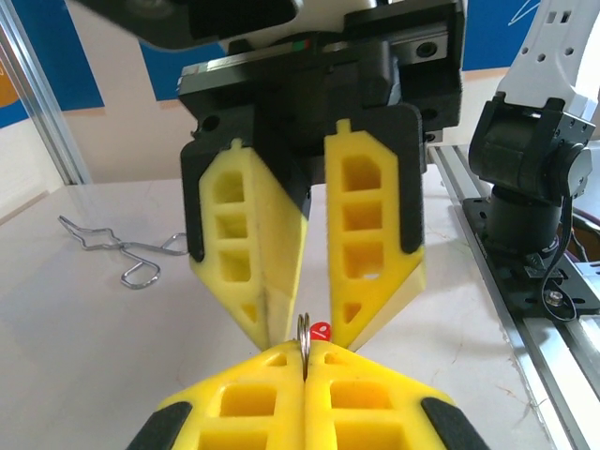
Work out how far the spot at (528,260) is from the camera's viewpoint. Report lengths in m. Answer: approx. 0.349 m
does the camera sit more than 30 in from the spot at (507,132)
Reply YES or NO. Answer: NO
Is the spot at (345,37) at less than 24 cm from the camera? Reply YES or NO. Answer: YES
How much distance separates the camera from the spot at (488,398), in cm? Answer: approx. 25.1 cm
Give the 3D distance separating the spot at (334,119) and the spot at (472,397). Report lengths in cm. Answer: approx. 23.9 cm
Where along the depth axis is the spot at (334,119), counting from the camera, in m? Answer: approx. 0.103 m
